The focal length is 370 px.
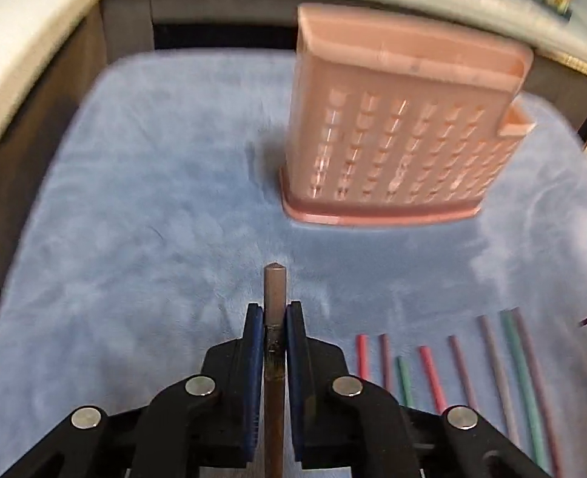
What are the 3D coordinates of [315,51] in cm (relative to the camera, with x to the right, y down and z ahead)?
(1.3, -9.7, 17.7)

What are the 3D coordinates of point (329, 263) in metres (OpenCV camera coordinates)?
(0.027, 0.018, 0.274)

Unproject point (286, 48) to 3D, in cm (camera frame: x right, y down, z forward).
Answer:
(-1.0, -36.7, 65.7)

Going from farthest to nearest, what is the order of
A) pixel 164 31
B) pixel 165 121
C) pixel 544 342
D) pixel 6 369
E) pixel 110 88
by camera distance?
pixel 164 31 → pixel 110 88 → pixel 165 121 → pixel 544 342 → pixel 6 369

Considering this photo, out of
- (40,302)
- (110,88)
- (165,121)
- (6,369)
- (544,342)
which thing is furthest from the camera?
(110,88)

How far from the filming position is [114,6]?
512 millimetres

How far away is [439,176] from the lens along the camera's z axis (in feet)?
0.862

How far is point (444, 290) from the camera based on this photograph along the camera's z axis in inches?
10.73

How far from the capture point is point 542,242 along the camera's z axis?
314 mm

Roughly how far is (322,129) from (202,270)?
0.127 m

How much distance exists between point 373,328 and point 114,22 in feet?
2.160

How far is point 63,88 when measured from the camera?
1.363ft

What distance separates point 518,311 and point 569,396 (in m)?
0.093

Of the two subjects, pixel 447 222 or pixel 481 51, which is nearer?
pixel 481 51

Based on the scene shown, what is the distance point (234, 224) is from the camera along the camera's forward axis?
28.2 centimetres

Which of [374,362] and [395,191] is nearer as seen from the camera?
[374,362]

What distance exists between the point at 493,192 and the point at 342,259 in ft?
0.624

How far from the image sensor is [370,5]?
22.93 inches

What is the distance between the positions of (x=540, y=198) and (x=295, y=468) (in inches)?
14.25

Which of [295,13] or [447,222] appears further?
[295,13]

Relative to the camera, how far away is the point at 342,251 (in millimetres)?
281

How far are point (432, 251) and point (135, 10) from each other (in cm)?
62.1

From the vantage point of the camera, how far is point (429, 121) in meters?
0.213
